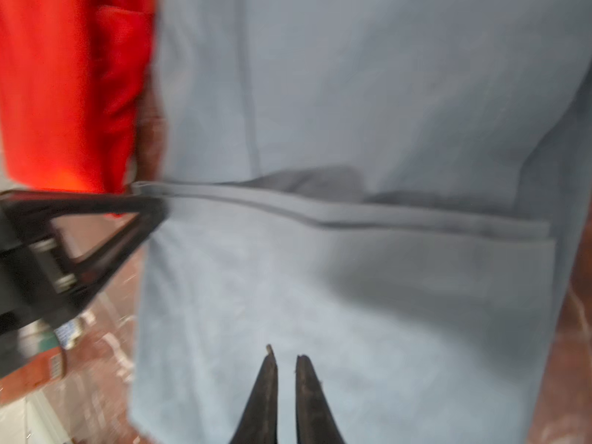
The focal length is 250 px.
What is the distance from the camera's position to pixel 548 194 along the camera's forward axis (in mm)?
89

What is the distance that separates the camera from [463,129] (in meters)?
0.092

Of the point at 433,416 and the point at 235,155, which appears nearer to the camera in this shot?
the point at 433,416

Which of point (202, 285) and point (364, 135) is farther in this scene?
point (202, 285)

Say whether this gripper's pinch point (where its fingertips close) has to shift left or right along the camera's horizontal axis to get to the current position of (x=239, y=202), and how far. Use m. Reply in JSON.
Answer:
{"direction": "left", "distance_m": 0.028}

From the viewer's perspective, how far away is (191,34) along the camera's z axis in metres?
0.168

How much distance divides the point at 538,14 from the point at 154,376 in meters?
0.277

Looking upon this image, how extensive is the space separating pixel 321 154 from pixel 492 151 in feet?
0.225

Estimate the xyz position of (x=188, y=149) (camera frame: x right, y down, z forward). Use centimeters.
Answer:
(-7.5, -4.7, 17.0)

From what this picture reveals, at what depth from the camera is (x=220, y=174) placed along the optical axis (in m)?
0.160

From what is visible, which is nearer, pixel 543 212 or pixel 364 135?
pixel 543 212

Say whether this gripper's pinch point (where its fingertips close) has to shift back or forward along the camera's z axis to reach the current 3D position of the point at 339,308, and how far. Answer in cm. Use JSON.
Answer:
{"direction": "forward", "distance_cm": 3.2}

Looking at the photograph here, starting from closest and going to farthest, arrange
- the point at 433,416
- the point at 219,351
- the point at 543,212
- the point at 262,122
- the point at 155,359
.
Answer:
the point at 543,212 < the point at 433,416 < the point at 262,122 < the point at 219,351 < the point at 155,359

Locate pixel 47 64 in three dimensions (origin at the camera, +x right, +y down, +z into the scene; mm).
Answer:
(-226, -135, 217)

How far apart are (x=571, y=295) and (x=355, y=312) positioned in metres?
0.079

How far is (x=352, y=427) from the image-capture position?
12.9 centimetres

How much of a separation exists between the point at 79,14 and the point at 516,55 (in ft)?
0.923

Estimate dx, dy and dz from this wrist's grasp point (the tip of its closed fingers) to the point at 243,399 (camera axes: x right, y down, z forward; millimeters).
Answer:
(-29, 57, 67)

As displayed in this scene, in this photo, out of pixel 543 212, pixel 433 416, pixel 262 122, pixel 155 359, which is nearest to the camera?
pixel 543 212

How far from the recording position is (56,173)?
22.9cm

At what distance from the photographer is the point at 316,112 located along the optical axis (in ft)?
0.425

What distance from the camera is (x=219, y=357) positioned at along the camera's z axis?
0.553 ft

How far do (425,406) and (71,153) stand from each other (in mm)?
302

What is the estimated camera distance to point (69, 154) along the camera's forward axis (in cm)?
21.1

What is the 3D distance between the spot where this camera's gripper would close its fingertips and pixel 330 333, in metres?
0.043

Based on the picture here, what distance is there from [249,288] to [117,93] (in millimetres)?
202

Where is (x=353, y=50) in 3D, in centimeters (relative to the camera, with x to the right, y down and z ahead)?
(2.6, -7.4, 11.7)
